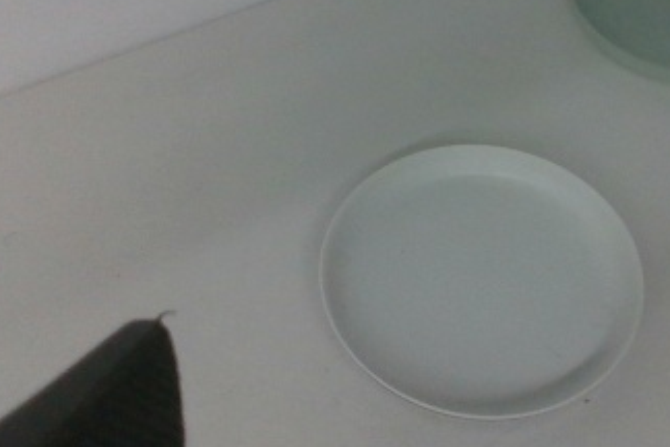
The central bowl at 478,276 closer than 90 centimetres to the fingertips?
yes
